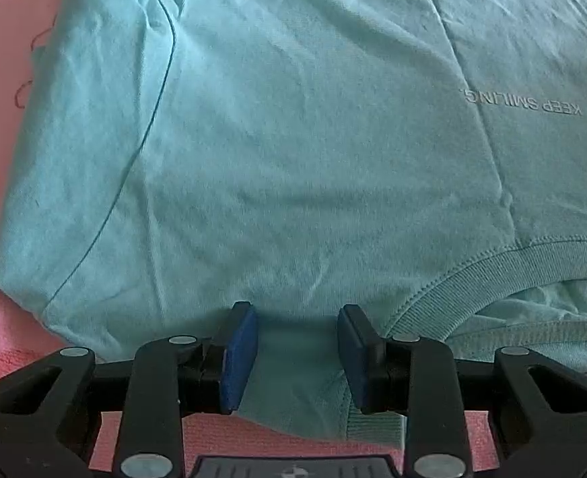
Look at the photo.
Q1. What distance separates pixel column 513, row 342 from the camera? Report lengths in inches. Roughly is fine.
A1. 6 in or so.

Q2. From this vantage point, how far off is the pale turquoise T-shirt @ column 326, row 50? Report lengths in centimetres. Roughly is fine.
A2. 22 cm from the camera.

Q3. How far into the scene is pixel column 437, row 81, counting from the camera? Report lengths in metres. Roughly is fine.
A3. That's 0.22 m.

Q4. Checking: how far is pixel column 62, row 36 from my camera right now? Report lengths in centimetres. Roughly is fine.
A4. The depth is 18 cm.

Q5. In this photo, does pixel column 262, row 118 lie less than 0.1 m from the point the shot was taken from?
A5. no

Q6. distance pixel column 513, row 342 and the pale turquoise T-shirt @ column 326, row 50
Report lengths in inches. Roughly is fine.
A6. Roughly 6 in.

